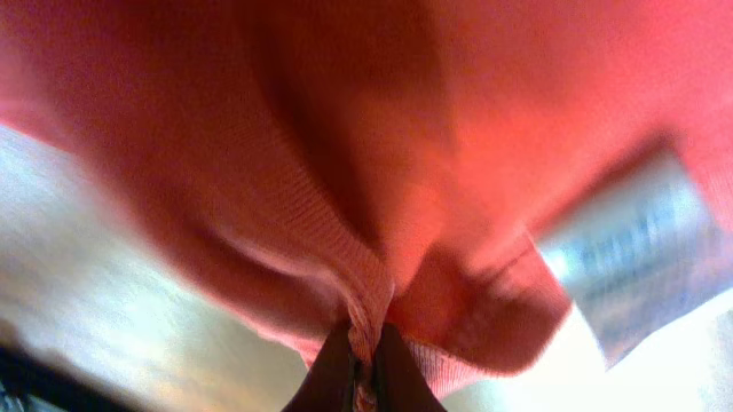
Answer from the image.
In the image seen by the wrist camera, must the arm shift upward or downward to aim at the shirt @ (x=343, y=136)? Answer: up
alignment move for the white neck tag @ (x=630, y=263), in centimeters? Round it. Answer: 9 centimetres right, 0 centimetres up
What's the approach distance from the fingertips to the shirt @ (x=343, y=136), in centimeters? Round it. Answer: roughly 5 centimetres
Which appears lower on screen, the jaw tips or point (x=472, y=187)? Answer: the jaw tips
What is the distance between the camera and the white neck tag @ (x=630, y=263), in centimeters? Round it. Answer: roughly 12 centimetres
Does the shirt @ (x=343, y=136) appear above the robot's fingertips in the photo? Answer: yes
